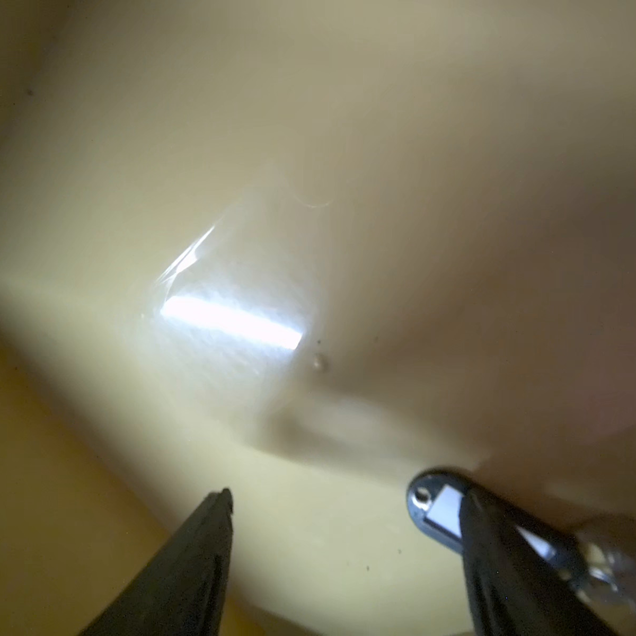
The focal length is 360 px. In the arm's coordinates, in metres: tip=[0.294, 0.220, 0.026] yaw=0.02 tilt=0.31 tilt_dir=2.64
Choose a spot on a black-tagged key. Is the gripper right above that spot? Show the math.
Black-tagged key: pixel (435, 510)
Going straight down, the gripper lands at: (354, 477)
Offset right in the image ≈ 0.024 m
Offset up in the image ≈ -0.002 m
Image right, in the arm's axes = (cos(yaw), sin(yaw)) = (cos(0.02), sin(0.02)) = (1.000, 0.020)
Image up, in the arm's axes = (-sin(yaw), cos(yaw)) = (-0.020, 1.000)
Move = offset right × image right + offset up × image up = 0.024 × (1.000, 0.020) + (-0.002) × (-0.020, 1.000) = (0.024, -0.002) m
Goal = tip + move = (0.294, 0.220) + (0.024, -0.002) = (0.318, 0.218) m
Length of the move = √(0.024² + (-0.002)²) = 0.024 m
Lined up (within 0.02 m)? 0.024 ≥ 0.02, so no
